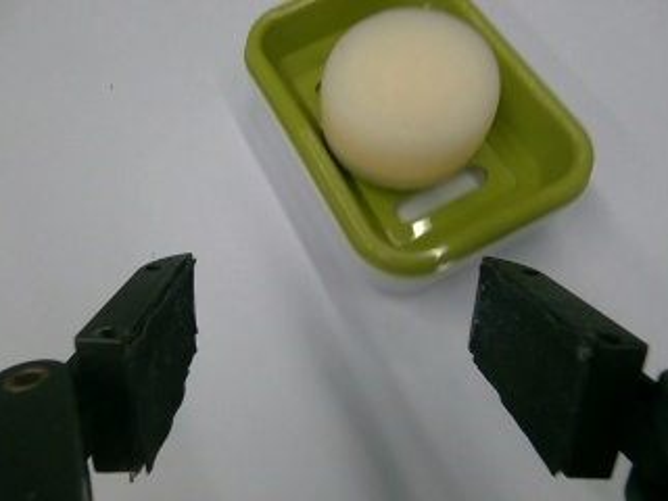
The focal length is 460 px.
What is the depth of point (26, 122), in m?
0.231
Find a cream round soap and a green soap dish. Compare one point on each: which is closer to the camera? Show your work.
Cream round soap: at (412, 69), depth ≈ 15.7 cm
Green soap dish: at (531, 161), depth ≈ 18.4 cm
Comparison: 15.7 < 18.4
Closer to the camera: cream round soap
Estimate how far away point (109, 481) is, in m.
0.167
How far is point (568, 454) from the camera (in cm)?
7.0
